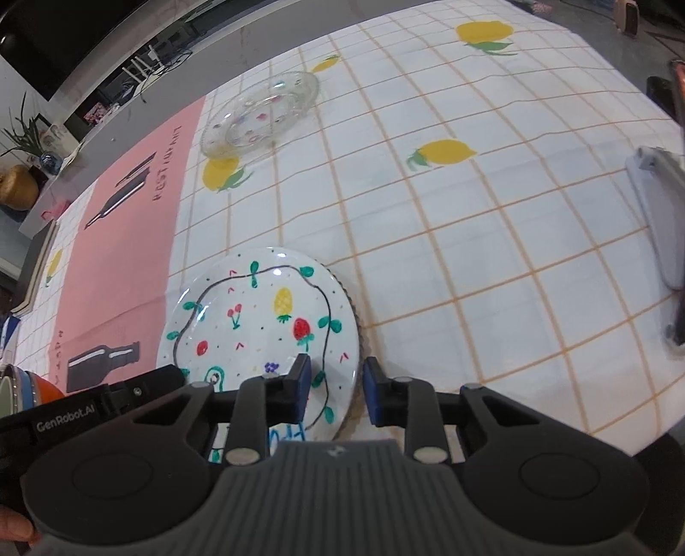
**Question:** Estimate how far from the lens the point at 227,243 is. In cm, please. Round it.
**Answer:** 26

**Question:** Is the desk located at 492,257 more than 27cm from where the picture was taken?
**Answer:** no

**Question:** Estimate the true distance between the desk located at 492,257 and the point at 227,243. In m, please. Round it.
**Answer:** 0.20

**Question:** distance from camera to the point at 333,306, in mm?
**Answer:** 169

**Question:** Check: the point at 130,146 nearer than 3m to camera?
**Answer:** yes

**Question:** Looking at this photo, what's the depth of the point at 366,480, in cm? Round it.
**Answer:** 5

